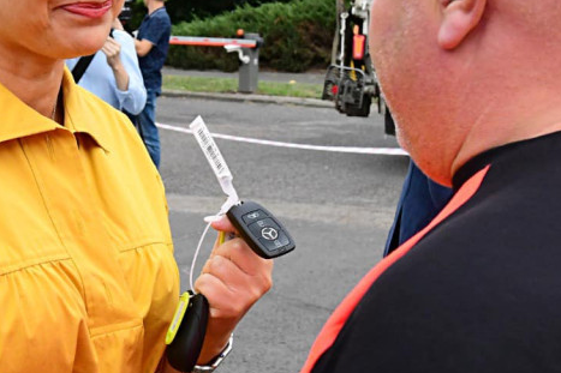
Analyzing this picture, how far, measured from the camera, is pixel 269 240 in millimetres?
1856

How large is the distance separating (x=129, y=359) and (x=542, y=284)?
102cm

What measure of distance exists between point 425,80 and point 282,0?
34162mm

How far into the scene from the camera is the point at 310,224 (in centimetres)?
827

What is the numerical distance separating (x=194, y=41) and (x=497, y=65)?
2221cm

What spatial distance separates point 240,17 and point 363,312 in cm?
2944

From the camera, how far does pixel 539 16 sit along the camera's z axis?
3.43 ft

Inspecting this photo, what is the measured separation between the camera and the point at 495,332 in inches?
35.1

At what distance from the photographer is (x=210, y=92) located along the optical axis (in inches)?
793

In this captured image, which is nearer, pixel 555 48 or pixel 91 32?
pixel 555 48

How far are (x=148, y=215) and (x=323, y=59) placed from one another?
89.3 feet

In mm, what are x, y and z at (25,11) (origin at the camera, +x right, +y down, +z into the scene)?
(-421, -290, 1767)

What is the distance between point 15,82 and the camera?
184 centimetres

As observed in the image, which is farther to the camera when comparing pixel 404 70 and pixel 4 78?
pixel 4 78

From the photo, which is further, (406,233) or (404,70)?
(406,233)

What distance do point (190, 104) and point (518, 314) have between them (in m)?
17.6

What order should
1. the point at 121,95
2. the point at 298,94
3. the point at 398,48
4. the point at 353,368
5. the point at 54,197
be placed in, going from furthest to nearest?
1. the point at 298,94
2. the point at 121,95
3. the point at 54,197
4. the point at 398,48
5. the point at 353,368

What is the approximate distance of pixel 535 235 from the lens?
948mm

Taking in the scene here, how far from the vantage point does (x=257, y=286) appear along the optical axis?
1974 millimetres

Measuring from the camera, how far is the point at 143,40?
9215mm

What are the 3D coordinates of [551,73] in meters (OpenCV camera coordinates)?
(0.27, -0.11, 1.06)

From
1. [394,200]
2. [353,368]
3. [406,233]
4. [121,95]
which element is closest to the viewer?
[353,368]

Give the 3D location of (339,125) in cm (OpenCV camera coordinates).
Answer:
(86, -90, 1578)
